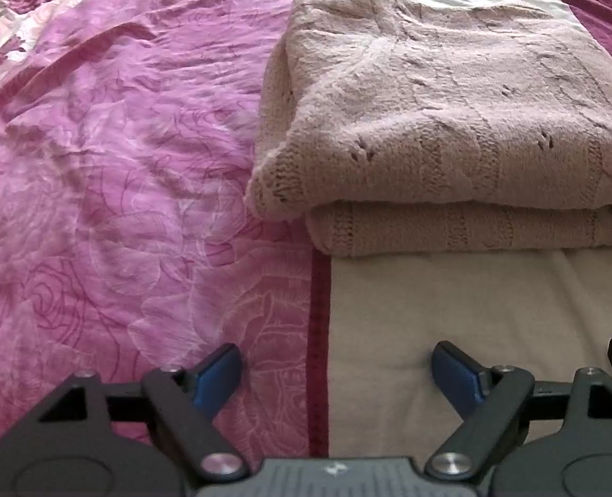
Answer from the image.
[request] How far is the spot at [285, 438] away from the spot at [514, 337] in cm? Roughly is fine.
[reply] 11 cm.
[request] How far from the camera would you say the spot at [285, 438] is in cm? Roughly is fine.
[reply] 14 cm.
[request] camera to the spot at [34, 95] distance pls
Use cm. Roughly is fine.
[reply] 31 cm.
